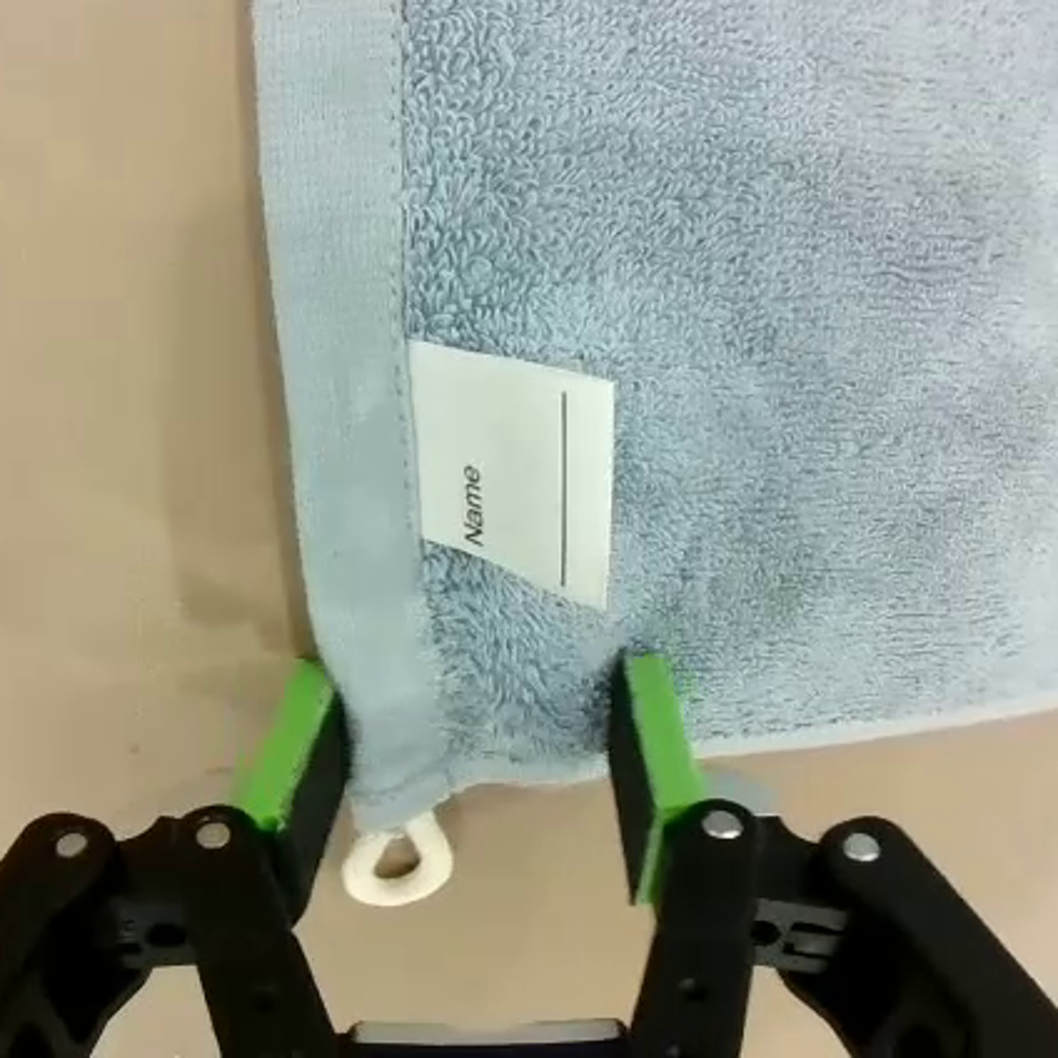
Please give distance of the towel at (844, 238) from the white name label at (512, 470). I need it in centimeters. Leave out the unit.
6.0

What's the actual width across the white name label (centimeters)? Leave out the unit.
2.8

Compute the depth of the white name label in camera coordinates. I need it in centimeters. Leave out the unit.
13.1

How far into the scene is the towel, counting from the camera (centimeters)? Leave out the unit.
12.1

